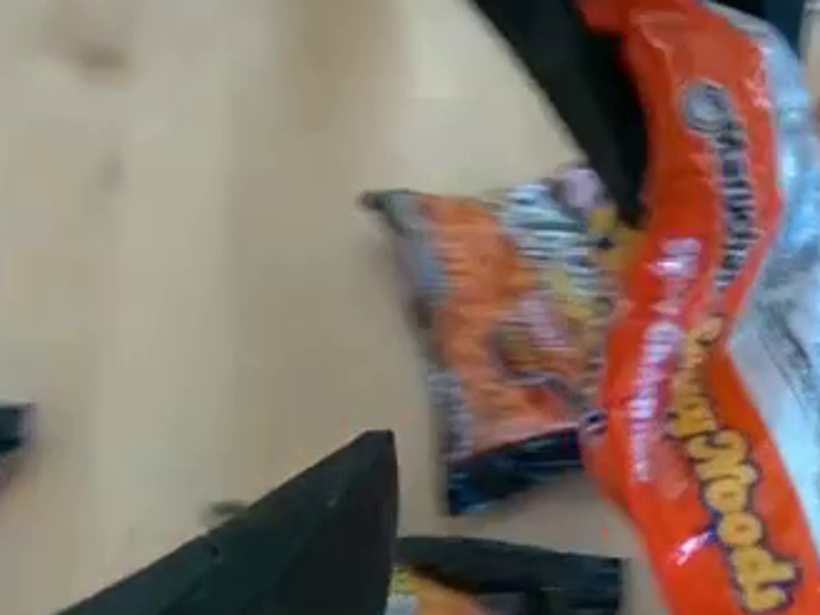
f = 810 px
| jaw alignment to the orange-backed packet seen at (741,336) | 1 in right, then 0 in up |
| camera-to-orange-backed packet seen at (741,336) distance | 5 in |
